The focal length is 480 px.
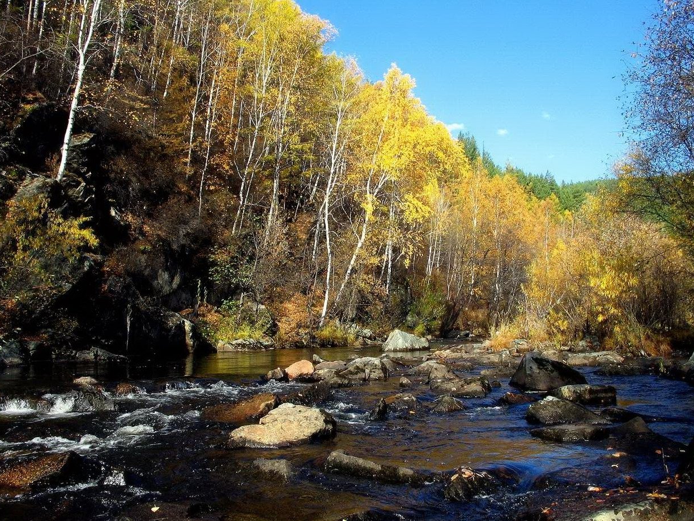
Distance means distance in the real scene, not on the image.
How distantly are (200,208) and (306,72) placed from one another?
10.6 metres

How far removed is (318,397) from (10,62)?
20092mm

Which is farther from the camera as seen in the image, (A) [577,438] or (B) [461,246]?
(B) [461,246]

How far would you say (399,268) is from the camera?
36.4 meters

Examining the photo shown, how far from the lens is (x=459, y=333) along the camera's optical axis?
34645 mm

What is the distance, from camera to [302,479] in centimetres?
610

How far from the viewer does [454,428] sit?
29.1 feet

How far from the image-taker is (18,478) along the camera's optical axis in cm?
570

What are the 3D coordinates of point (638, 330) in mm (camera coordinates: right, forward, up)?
(11142, 18308, -2665)

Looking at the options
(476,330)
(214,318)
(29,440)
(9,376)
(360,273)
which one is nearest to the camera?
(29,440)

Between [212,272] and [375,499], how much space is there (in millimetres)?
20310

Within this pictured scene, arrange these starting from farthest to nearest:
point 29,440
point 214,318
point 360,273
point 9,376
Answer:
point 360,273 > point 214,318 > point 9,376 > point 29,440

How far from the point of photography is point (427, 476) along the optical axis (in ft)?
20.1

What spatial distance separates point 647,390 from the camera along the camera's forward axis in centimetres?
1192

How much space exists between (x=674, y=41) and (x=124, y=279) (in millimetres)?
19230

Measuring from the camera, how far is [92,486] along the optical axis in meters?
5.81

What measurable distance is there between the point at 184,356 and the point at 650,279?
1822 cm

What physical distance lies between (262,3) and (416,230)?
19.7 metres

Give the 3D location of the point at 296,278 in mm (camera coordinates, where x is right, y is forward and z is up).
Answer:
(-2796, 26478, -971)

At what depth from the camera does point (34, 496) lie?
5394 mm

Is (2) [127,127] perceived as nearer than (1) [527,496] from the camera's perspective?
No

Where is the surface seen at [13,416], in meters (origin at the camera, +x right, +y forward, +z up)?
(-6.37, 9.12, -2.99)

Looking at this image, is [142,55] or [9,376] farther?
[142,55]
